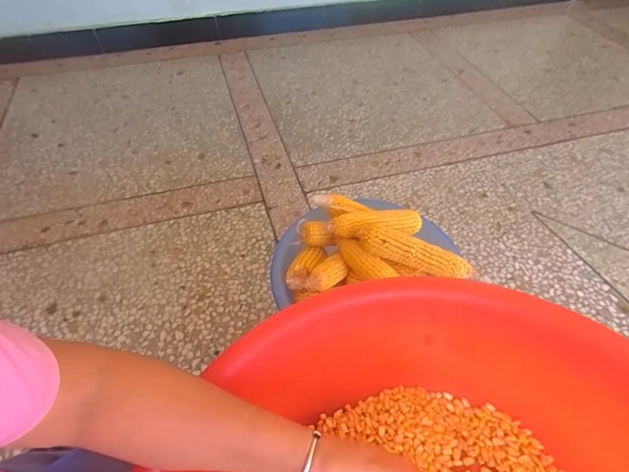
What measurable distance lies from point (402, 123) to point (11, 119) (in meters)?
2.059

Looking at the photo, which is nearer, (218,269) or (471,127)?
(218,269)

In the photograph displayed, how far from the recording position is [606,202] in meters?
1.304

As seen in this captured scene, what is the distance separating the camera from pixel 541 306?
0.340 meters

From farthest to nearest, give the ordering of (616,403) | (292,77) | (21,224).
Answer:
(292,77) → (21,224) → (616,403)

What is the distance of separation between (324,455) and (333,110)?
5.320ft

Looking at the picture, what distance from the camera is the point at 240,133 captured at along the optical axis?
167.5 centimetres

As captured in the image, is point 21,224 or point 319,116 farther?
point 319,116

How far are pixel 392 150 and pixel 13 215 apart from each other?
1505 mm

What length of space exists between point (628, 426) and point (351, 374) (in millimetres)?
263

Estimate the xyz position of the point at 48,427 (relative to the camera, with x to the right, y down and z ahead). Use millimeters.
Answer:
(-211, 152, 287)

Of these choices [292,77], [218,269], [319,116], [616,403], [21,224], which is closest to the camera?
[616,403]

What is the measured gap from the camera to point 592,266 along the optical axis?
1.121 meters

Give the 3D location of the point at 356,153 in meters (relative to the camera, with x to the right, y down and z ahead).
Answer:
(0.173, -0.339, 1.498)

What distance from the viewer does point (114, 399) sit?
0.303m

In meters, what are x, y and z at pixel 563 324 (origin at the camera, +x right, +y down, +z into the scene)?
(0.225, 0.079, 0.330)

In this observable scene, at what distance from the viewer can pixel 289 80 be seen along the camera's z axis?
2030 mm

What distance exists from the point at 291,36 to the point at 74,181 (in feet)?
5.240

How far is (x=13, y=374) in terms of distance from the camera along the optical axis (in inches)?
9.38

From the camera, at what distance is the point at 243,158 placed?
151.9cm

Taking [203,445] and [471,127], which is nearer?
[203,445]

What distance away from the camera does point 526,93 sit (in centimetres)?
180.2

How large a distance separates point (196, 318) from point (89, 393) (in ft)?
2.372
